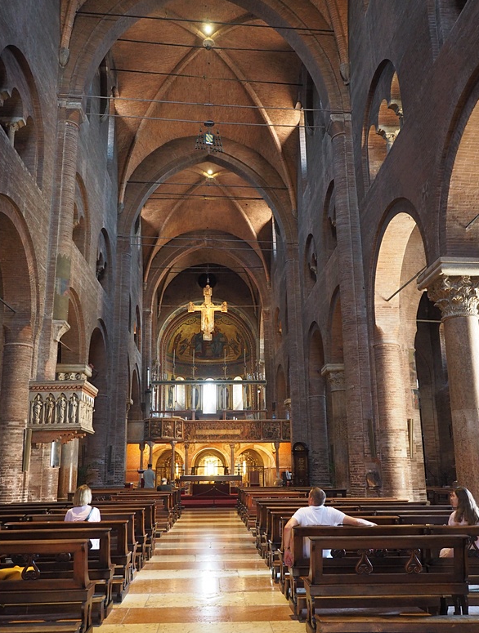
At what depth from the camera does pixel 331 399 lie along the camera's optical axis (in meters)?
19.1

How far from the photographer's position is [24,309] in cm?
1313

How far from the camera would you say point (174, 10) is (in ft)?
68.1

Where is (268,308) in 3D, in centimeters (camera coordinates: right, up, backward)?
(171, 48, -3546)

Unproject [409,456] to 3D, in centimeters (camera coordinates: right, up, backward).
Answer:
(407, -336, -1433)

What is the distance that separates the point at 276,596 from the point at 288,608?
1.87 ft

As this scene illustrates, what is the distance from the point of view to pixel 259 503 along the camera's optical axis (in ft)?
33.9

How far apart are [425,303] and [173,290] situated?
84.0ft

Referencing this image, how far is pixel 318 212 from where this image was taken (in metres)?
19.9

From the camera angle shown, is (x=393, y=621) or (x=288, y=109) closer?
(x=393, y=621)

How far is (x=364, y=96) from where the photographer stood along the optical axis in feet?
49.4

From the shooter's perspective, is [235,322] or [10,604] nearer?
[10,604]

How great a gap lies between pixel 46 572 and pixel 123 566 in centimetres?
129

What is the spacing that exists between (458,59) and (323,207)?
9.81 m

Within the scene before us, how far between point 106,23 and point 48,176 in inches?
211

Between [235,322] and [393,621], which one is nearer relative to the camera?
[393,621]

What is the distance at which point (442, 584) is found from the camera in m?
4.67

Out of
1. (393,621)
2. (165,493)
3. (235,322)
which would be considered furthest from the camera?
(235,322)

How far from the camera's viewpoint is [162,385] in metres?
40.2

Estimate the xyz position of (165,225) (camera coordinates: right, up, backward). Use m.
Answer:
(-4.26, 5.22, -34.77)

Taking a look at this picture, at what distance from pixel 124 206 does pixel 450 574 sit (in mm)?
23014

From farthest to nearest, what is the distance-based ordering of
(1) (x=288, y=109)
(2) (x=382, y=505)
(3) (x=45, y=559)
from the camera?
(1) (x=288, y=109) > (2) (x=382, y=505) > (3) (x=45, y=559)

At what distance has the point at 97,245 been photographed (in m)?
20.5
